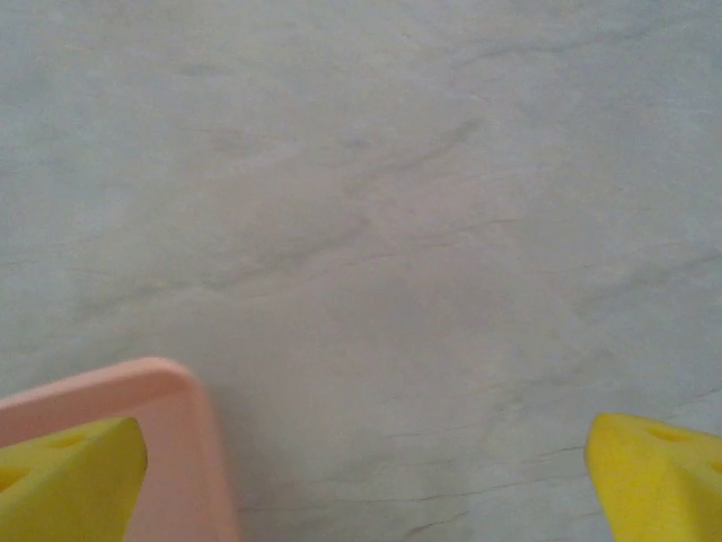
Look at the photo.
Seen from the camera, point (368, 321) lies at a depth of 222 millimetres.
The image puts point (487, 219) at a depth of 244 millimetres.
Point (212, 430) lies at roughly 200 millimetres from the camera.
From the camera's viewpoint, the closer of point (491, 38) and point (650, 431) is point (650, 431).
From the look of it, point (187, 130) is 268 millimetres from the camera.
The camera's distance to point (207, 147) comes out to 264 millimetres.
